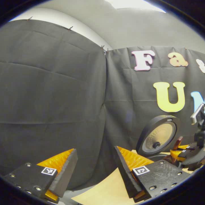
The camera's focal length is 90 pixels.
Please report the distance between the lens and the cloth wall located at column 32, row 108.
47.3 cm

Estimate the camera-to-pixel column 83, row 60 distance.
88.7 cm

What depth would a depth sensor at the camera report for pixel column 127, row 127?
91.5 cm

